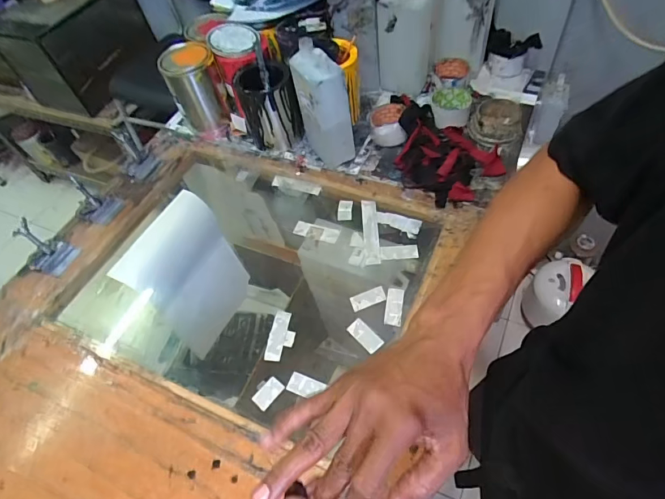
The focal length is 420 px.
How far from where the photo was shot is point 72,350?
66.3 centimetres

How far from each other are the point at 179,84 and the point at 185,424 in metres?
0.615

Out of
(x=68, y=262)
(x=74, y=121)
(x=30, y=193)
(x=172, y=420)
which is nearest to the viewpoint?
(x=172, y=420)

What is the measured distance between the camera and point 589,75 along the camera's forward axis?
923 mm

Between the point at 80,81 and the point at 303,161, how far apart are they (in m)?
0.857

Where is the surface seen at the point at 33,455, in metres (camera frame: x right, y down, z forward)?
(-0.395, 0.273, 0.581)

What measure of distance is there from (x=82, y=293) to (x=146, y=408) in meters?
0.263

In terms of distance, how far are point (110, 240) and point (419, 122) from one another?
633 millimetres

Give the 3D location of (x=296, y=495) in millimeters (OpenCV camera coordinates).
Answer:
(-25, 174, 298)

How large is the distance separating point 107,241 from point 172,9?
81.3cm

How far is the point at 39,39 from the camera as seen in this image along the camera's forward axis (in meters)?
1.188

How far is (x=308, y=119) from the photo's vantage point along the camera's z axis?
0.778 m

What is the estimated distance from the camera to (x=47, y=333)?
68.7 centimetres

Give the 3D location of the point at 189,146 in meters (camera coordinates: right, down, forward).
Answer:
(-0.295, -0.214, 0.892)

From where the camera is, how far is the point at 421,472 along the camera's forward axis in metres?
0.282

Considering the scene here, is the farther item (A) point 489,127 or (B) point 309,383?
(A) point 489,127

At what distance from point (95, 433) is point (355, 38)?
777 mm

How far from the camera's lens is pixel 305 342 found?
102.8 cm

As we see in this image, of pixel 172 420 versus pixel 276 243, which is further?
pixel 276 243

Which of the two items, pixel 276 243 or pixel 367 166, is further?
pixel 276 243

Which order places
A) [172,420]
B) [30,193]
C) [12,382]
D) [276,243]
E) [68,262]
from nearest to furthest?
1. [172,420]
2. [12,382]
3. [68,262]
4. [276,243]
5. [30,193]

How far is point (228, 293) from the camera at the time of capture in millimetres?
939

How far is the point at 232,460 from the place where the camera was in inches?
21.63
